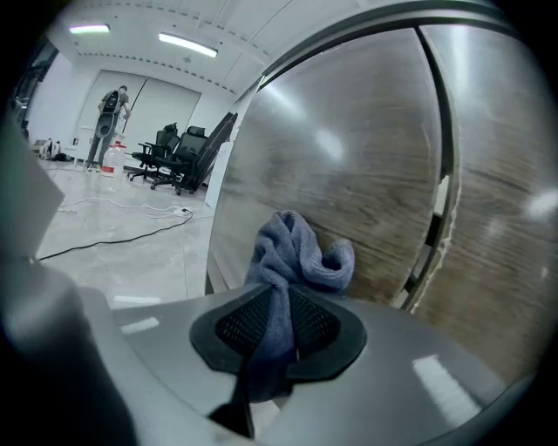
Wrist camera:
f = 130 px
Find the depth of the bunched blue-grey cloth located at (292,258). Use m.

Depth: 0.10 m.

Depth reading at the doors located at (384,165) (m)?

Somewhere near 0.07 m.

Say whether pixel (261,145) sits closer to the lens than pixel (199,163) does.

Yep

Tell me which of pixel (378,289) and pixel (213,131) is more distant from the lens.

My answer is pixel (213,131).

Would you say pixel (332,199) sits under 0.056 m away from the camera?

Nope

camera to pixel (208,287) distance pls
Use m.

0.34 m, roughly.

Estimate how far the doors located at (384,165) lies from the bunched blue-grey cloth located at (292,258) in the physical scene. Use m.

It's about 0.09 m.

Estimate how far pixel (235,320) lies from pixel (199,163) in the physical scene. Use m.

They're about 2.57 m apart.

